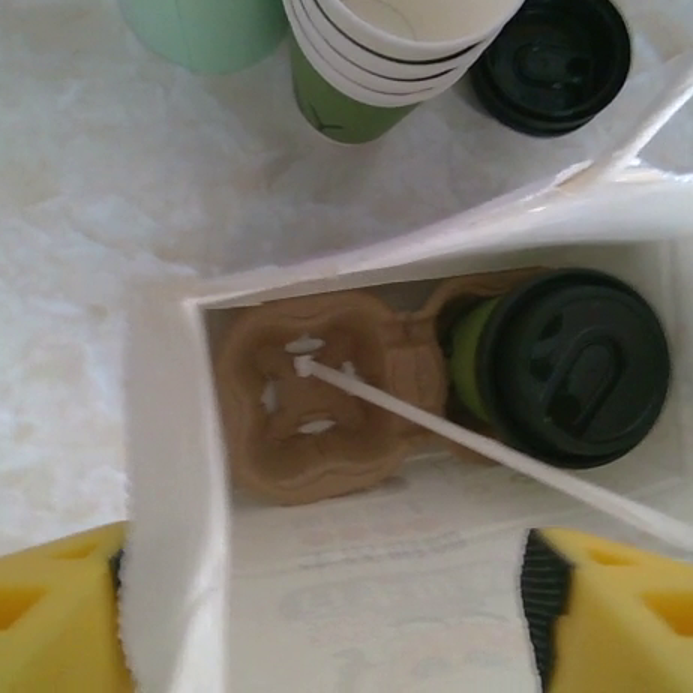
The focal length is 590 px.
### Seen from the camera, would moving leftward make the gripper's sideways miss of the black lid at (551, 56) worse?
yes

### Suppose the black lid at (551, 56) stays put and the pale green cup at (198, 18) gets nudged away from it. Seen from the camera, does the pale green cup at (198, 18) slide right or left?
left

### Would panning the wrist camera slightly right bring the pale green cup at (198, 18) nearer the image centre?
no

